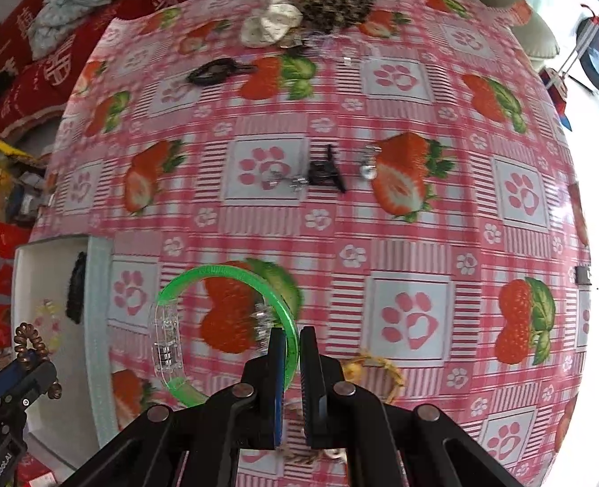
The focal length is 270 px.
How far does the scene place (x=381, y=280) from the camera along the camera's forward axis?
20.6cm

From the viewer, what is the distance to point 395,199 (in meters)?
0.22

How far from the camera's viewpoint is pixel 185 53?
301 millimetres

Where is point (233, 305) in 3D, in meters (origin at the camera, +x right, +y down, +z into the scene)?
(-0.054, 0.051, 0.216)

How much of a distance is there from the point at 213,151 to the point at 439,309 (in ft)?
0.82

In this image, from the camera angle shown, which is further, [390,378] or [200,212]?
[200,212]

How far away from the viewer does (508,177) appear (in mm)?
209

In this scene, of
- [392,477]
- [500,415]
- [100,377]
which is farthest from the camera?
[100,377]

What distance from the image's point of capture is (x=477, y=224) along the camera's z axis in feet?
0.66

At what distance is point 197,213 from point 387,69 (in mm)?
253

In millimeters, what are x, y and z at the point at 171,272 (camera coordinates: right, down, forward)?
(-116, 24, 229)

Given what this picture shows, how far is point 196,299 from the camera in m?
0.22

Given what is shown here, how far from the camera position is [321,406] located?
0.07 metres

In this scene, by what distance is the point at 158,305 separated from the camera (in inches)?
4.89

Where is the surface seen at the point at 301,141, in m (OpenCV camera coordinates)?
(0.003, -0.094, 0.240)

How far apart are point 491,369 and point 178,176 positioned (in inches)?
13.50

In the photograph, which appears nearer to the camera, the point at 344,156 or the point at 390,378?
the point at 390,378

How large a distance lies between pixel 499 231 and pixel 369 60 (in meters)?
0.23

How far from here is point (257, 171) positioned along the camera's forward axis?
23.9 centimetres

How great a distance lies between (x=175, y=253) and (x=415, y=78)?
1.010 ft

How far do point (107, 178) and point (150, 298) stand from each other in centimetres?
16.5

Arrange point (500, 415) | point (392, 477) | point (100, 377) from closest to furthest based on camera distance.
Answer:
point (392, 477)
point (500, 415)
point (100, 377)

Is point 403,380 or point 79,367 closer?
point 403,380
